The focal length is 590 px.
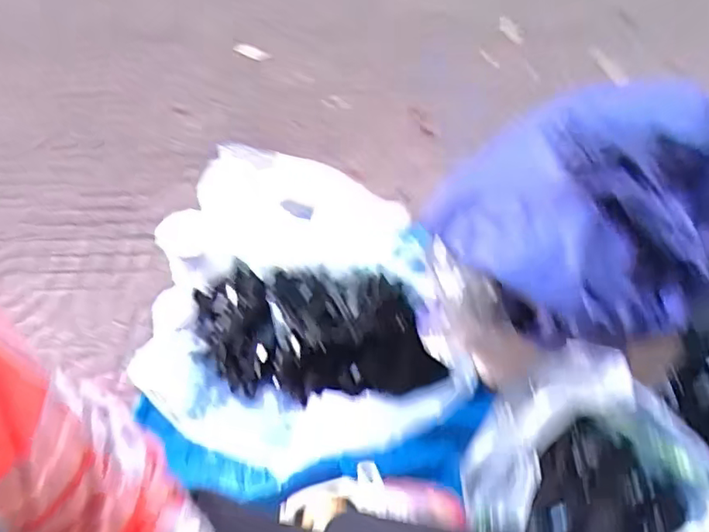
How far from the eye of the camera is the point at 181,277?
106.5 cm

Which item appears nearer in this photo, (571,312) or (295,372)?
(571,312)

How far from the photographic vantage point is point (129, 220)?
1.234 meters

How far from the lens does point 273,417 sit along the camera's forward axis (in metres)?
0.892

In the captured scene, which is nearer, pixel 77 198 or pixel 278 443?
pixel 278 443

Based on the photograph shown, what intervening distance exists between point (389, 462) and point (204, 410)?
302 millimetres

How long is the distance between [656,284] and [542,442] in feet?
0.709

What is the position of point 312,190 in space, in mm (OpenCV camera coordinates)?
(-78, -142, 1115)

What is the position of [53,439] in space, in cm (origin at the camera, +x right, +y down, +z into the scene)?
(-12.5, 7.2, 25.2)

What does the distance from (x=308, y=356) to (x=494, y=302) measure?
33.1 cm

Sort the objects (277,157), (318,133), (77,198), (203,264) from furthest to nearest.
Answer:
(318,133) > (77,198) > (277,157) > (203,264)

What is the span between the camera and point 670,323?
0.623m

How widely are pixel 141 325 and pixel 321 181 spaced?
405 millimetres

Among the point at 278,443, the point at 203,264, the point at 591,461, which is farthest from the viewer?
the point at 203,264

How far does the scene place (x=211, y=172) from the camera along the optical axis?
47.78 inches

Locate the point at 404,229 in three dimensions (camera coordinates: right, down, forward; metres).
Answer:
(0.086, -0.062, 1.013)

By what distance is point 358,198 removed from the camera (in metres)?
1.059

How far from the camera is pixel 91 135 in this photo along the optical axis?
1.519 metres

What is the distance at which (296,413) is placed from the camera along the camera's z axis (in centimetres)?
88.5

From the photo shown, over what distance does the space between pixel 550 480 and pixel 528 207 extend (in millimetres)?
338

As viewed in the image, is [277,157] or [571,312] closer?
[571,312]

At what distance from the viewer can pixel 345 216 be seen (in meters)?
1.066

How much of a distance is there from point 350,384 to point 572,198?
43.1 centimetres
